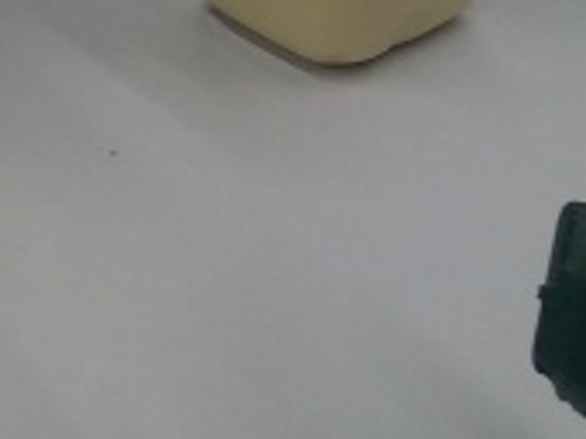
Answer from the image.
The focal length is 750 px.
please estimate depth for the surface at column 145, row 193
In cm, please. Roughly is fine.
Roughly 21 centimeters from the viewpoint.
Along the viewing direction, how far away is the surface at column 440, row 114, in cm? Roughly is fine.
Its depth is about 25 centimeters.
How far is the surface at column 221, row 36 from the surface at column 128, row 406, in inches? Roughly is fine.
The distance is about 6 inches.
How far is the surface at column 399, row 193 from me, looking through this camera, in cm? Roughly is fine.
22 centimeters or so.
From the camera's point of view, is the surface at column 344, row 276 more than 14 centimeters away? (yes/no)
Yes.
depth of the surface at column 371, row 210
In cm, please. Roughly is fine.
Around 21 centimeters.
